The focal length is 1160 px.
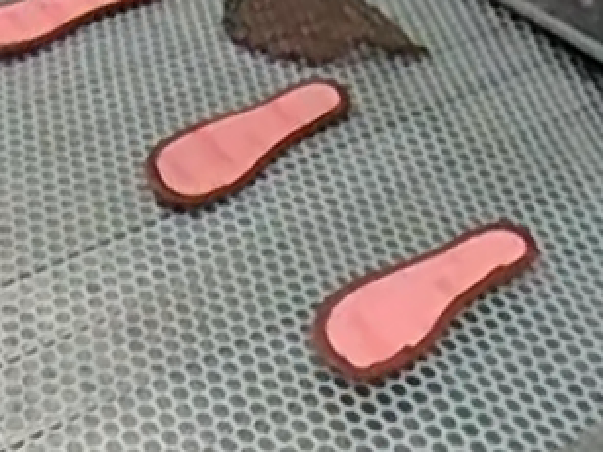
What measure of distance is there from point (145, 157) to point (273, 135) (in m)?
0.12

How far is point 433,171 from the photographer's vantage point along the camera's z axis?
1.05 m

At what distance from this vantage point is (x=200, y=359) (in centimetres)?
82.0

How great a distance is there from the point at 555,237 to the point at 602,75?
0.27 m

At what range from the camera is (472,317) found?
88.1 cm

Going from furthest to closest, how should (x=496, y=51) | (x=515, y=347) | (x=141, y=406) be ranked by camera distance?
(x=496, y=51), (x=515, y=347), (x=141, y=406)

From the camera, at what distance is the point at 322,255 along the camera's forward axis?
0.93 metres

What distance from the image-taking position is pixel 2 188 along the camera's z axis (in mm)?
949

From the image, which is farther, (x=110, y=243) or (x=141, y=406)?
(x=110, y=243)

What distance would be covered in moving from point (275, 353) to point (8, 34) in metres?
0.47

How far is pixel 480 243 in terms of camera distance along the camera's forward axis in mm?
947

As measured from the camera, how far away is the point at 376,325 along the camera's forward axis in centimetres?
85.5

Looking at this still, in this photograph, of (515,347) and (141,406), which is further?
(515,347)

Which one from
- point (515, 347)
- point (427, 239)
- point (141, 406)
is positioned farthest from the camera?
point (427, 239)

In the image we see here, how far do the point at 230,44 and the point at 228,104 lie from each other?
4.20 inches

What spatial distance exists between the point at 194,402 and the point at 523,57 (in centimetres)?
59.1

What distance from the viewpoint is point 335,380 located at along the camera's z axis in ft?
2.67

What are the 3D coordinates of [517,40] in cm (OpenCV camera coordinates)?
(22.1, -19.0, 122.3)

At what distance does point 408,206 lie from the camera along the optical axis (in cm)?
99.9

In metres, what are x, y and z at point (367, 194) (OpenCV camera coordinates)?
(0.056, -0.026, 1.010)

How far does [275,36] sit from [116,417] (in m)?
0.53

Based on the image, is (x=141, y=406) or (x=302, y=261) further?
(x=302, y=261)

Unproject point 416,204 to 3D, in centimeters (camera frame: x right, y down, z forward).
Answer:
(9.8, -1.8, 100.5)
